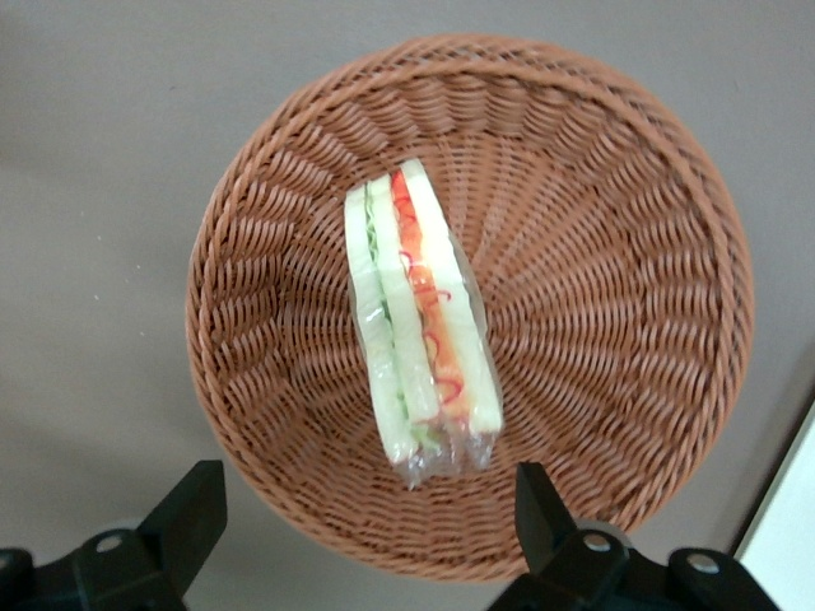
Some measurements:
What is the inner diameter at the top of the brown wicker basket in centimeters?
26.9
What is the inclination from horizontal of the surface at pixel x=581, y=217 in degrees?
11
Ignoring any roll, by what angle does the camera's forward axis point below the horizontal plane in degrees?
78
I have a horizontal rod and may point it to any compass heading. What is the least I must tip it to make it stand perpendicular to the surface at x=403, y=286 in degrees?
47
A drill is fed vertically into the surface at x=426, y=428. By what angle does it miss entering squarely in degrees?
9
